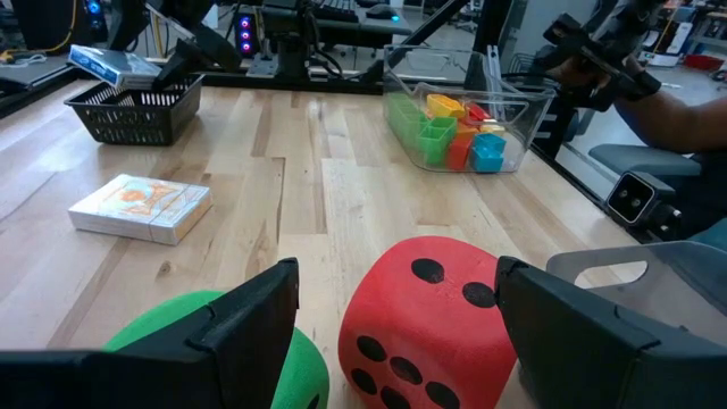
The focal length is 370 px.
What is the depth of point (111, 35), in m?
0.448
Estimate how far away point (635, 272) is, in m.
0.334
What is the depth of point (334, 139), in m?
0.523
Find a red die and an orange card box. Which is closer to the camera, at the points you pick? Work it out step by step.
Red die: at (427, 353), depth ≈ 15.6 cm
Orange card box: at (142, 208), depth ≈ 31.1 cm
Comparison: 15.6 < 31.1
Closer: red die
